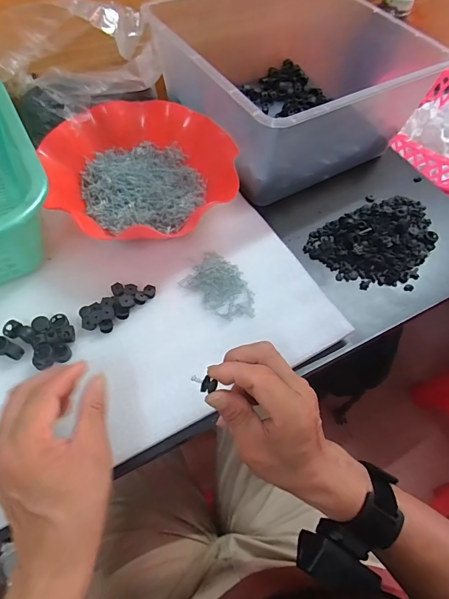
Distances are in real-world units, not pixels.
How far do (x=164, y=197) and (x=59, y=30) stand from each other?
24.1 centimetres

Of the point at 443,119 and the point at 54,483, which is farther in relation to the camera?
the point at 443,119

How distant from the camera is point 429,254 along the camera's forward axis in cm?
46.3

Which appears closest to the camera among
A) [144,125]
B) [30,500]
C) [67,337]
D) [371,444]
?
[30,500]

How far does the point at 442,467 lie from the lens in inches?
41.13

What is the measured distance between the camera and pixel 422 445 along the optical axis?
3.543 ft

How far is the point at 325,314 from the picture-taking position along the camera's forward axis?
404 mm

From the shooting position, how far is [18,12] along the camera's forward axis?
0.423 metres

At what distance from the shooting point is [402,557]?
0.311 m

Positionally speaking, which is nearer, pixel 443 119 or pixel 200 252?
pixel 200 252

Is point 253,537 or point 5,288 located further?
point 253,537

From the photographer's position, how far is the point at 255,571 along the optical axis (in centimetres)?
37.5

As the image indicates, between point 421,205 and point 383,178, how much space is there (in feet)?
0.249

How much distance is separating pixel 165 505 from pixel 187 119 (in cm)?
49.5

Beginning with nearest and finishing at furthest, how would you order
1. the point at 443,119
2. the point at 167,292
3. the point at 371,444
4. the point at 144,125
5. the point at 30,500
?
the point at 30,500 < the point at 167,292 < the point at 144,125 < the point at 443,119 < the point at 371,444

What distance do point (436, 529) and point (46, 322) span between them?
0.399 metres

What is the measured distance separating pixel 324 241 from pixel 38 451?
37.0 cm

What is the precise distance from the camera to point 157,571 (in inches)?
16.58

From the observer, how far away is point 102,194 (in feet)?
1.486

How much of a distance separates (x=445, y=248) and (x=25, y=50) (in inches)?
22.42

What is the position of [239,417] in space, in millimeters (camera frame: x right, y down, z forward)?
(11, 90, 287)

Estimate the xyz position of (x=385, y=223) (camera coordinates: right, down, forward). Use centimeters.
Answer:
(20.2, -9.5, 47.3)

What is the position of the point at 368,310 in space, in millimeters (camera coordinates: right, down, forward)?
(161, 13, 422)
